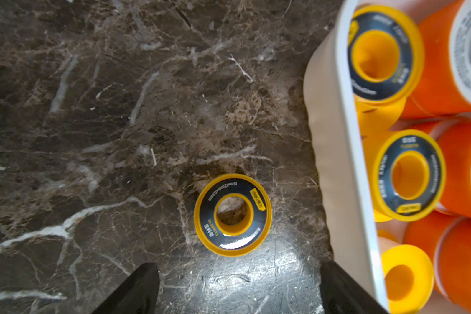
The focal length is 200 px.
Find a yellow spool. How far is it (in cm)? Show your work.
Location: (406, 263)
Edge pixels: (403, 244), (415, 313)
Apparent size = √((415 - 403)² + (313 - 244)²) = 70 px
Real size ≈ 5.3 cm
Depth = focal length · real size / apparent size = 200 · 5.3 / 70 = 15.1 cm
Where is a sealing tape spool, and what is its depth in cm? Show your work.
Location: (231, 241)
Edge pixels: (223, 255), (243, 175)
Apparent size = √((243 - 223)² + (255 - 175)²) = 82 px
Real size ≈ 5.6 cm
Depth = focal length · real size / apparent size = 200 · 5.6 / 82 = 13.7 cm
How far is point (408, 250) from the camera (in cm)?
14.8
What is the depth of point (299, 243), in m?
0.168
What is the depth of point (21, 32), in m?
0.137
